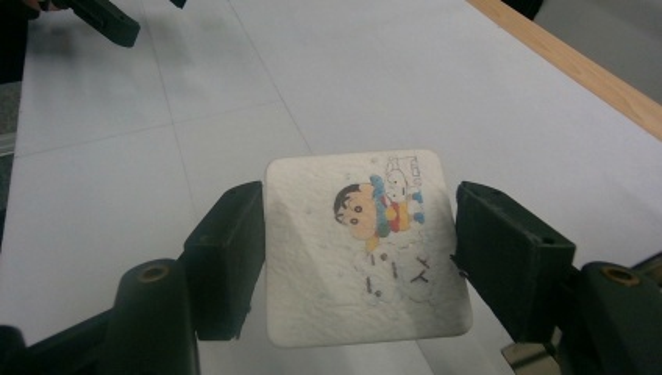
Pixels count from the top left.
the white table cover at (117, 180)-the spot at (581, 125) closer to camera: The white table cover at (117, 180)
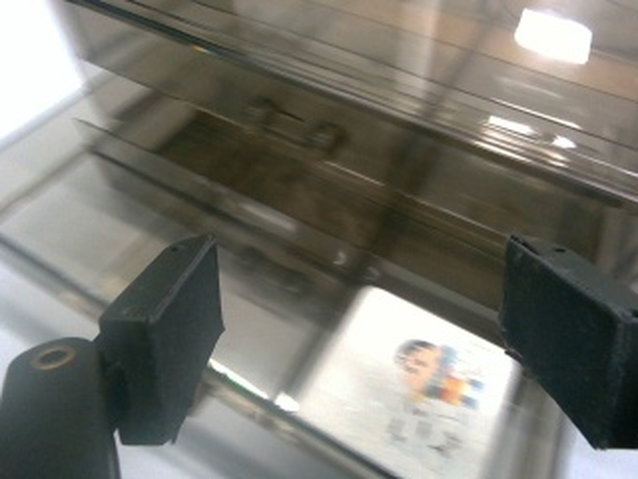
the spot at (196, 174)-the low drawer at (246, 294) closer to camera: The low drawer at (246, 294)
